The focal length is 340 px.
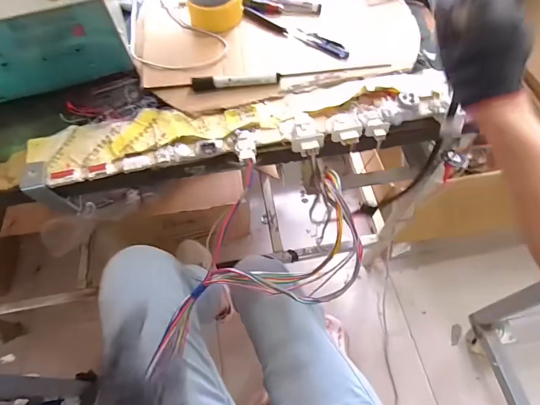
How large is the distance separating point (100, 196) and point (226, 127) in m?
0.398

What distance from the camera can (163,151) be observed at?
0.474 meters

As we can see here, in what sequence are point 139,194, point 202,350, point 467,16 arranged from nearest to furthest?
point 467,16 < point 202,350 < point 139,194

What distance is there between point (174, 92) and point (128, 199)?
35.7 cm

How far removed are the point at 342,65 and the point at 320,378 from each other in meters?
0.479

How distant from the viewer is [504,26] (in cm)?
34.2

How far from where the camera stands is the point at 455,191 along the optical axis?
3.430ft

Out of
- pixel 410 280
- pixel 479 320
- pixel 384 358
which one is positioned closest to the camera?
pixel 479 320

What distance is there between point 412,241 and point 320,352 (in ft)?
2.530

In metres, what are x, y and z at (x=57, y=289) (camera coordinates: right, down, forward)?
(-0.741, 0.304, 1.216)

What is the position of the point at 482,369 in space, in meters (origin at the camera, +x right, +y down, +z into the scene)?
(0.634, 0.497, 1.015)

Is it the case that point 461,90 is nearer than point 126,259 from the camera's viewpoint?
Yes

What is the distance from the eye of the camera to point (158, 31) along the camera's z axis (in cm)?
58.4

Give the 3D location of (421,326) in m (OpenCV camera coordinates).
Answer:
(0.507, 0.413, 1.143)

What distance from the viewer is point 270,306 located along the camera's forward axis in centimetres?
57.4

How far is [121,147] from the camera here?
48.0 cm

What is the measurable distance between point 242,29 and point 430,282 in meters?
0.980

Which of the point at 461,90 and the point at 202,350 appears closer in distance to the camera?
the point at 461,90

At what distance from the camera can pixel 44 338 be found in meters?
0.970

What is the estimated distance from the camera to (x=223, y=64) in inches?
21.45

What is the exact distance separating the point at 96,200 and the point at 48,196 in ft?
0.757

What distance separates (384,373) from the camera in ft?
3.431
